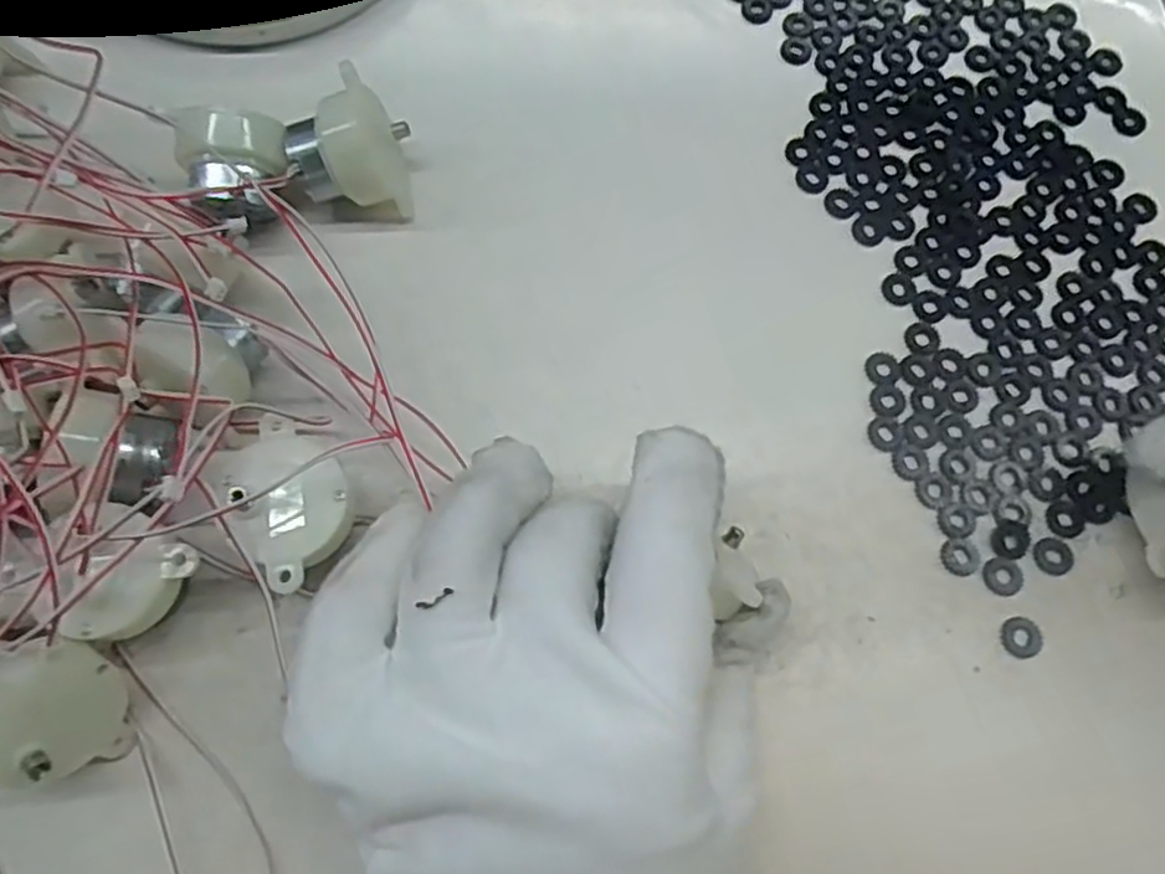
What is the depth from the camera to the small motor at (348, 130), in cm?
24.4
